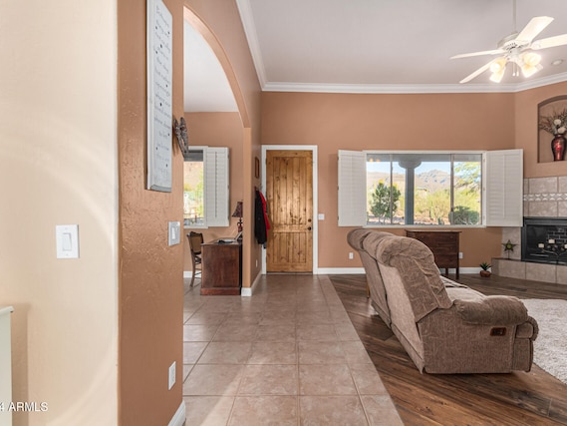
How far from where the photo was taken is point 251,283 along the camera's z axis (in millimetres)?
4548

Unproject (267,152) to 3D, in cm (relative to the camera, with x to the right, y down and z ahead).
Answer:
(-30, -117, 580)

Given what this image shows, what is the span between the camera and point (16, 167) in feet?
4.00

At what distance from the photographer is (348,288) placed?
184 inches

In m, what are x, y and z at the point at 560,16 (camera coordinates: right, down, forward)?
(3.50, -2.48, 3.65)

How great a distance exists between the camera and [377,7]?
3.55 meters

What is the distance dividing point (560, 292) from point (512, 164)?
234cm

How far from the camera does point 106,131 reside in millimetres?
1195

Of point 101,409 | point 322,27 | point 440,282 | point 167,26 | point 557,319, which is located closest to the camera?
point 101,409

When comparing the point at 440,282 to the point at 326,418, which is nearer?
the point at 326,418

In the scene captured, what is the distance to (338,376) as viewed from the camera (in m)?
2.21

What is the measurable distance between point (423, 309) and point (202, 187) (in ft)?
15.8

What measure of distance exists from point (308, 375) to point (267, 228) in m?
3.10

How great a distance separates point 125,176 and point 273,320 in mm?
2594

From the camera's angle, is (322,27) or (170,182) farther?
(322,27)

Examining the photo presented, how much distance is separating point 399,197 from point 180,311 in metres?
4.93

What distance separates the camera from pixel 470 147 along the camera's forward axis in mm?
5632

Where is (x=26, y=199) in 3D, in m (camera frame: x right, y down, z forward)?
(-1.00, -0.05, 1.22)

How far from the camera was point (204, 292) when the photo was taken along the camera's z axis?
4511 millimetres

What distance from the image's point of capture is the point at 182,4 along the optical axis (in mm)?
1813

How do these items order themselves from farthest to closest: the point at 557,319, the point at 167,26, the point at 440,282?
the point at 557,319 → the point at 440,282 → the point at 167,26

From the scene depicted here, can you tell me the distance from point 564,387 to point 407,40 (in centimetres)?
430

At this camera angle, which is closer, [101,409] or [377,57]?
[101,409]
